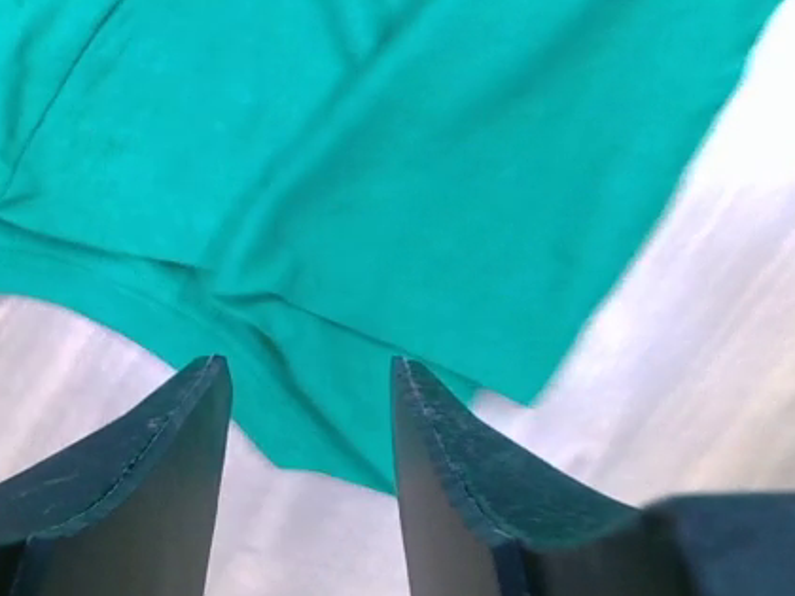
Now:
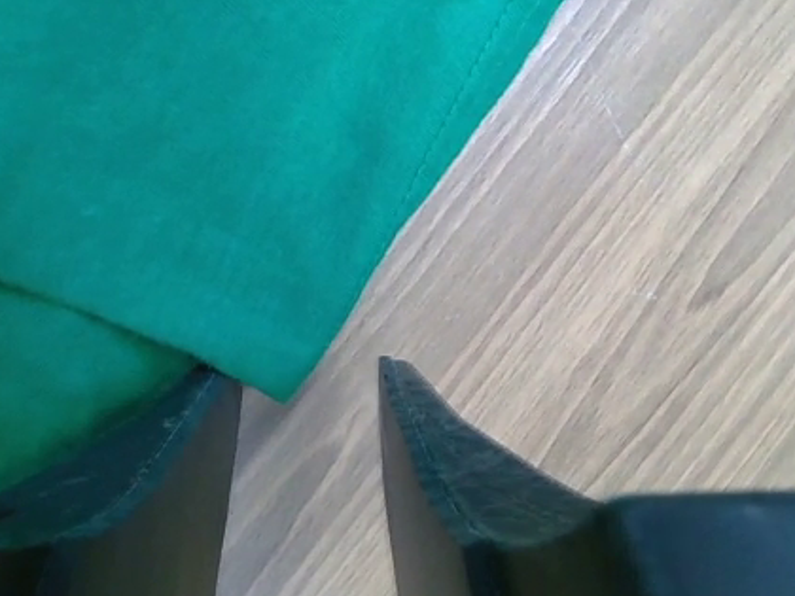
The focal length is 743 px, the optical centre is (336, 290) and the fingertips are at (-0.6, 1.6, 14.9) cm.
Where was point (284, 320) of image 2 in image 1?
[523, 360]
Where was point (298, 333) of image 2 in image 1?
[527, 367]
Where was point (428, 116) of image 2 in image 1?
[601, 240]
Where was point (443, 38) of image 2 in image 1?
[606, 197]
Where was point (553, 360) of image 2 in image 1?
[757, 403]
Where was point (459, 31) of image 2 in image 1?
[615, 192]
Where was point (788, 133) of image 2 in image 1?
out of view
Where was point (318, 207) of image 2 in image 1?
[539, 293]
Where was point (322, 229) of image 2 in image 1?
[538, 308]
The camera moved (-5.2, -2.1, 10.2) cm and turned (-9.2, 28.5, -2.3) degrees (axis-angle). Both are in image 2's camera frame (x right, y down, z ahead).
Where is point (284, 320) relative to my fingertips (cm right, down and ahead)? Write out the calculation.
Match in image 1: (523, 360)
Lens distortion: small
Without the rotation = (523, 360) rotated by (9.2, -28.5, 2.3) degrees = (144, 238)
Parallax in x = 144 − 284 = -140 px
Pixels from centre = 144 − 336 = -192 px
Depth = (focal length × move right − pixels from centre × move ahead) ÷ parallax = (743 × (-5.2) − (-192) × 10.2) ÷ (-140) = (-3863.6 − (-1958.4)) ÷ (-140) = -1905.2 ÷ (-140) = 13.6 cm
Right of the camera = (x − centre x) × depth ÷ focal length = (284 − 336) × 13.6 ÷ 743 = -1.0 cm
Down from the camera = (y − centre y) × depth ÷ focal length = (320 − 290) × 13.6 ÷ 743 = 0.5 cm
From the fingertips = (right, down, depth) − fingertips = (-1.0, 0.5, 13.6) − (-0.6, 1.6, 14.9) = (-0.4, -1.1, -1.3) cm
Would closing now pinch that exact spot? maybe
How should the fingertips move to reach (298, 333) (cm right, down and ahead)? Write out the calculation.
Match in image 1: (527, 367)
Lens distortion: small
Without the rotation = (527, 367) rotated by (9.2, -28.5, 2.3) degrees = (148, 245)
Parallax in x = 148 − 298 = -150 px
Pixels from centre = 148 − 336 = -188 px
Depth = (focal length × move right − pixels from centre × move ahead) ÷ parallax = (743 × (-5.2) − (-188) × 10.2) ÷ (-150) = (-3863.6 − (-1917.6)) ÷ (-150) = -1946 ÷ (-150) = 13.0 cm
Right of the camera = (x − centre x) × depth ÷ focal length = (298 − 336) × 13.0 ÷ 743 = -0.7 cm
Down from the camera = (y − centre y) × depth ÷ focal length = (333 − 290) × 13.0 ÷ 743 = 0.8 cm
From the fingertips = (right, down, depth) − fingertips = (-0.7, 0.8, 13.0) − (-0.6, 1.6, 14.9) = (-0.1, -0.8, -1.9) cm
Would closing now pinch that exact spot? no
